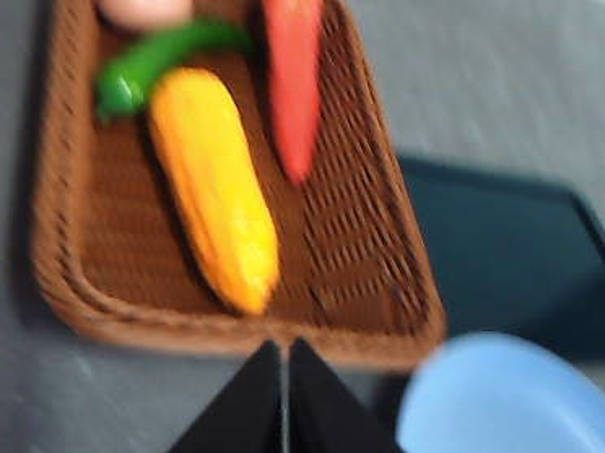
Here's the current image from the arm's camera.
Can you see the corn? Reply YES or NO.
YES
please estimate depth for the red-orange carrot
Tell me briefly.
It's about 44.8 cm away.
